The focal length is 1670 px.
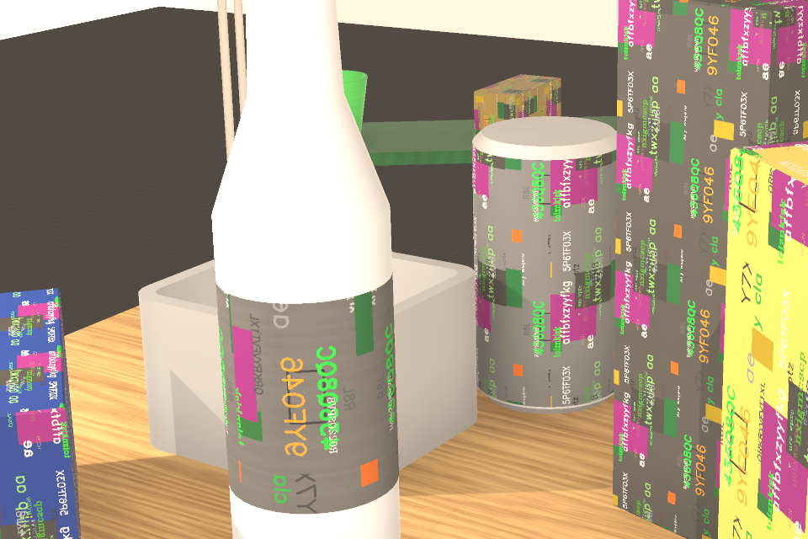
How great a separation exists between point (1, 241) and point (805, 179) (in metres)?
3.296

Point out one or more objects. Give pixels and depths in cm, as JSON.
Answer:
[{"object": "can", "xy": [544, 262], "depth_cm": 71.5}]

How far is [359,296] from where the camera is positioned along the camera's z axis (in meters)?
0.546

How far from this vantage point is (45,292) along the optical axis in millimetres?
672

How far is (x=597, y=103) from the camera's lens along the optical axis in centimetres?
466.8

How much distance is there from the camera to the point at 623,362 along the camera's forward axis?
0.629 metres

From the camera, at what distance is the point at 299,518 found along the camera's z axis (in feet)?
1.847

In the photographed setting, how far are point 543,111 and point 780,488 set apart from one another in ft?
6.300

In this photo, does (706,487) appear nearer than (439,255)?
Yes

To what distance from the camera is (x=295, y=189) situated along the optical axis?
0.533 m

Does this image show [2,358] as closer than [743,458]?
No

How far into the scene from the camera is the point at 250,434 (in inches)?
22.07

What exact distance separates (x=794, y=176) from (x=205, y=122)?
13.972 ft

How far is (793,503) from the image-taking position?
1.286ft

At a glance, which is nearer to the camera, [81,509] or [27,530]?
[27,530]

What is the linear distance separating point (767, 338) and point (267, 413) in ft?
0.681

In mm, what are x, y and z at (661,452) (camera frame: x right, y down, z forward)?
(96, 68, 623)

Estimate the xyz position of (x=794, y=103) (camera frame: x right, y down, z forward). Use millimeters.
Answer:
(130, -55, 556)
